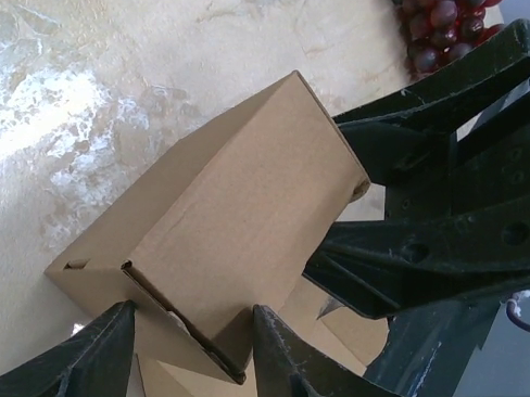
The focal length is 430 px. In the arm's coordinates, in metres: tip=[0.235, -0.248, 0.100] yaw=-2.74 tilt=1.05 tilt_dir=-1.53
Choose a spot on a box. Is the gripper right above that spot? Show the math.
Box: at (214, 234)
Where the gripper would land: (192, 310)
Gap right in the picture ≈ 0.001 m
Gap up in the picture ≈ 0.026 m
Picture right, in the arm's axes = (cos(yaw), sin(yaw)) = (cos(-2.74), sin(-2.74)) = (-0.920, -0.391)
Picture up, in the arm's axes = (-sin(yaw), cos(yaw)) = (0.391, -0.920)
Move = gap right · picture right + gap up · picture up = 0.001 · (-0.920, -0.391) + 0.026 · (0.391, -0.920) = (0.009, -0.024) m
Goal = tip + move = (0.235, -0.248) + (0.009, -0.024) = (0.244, -0.272) m
Distance to move = √(0.009² + (-0.024)²) = 0.026 m
Lined up (within 0.02 m)? 0.026 ≥ 0.02, so no
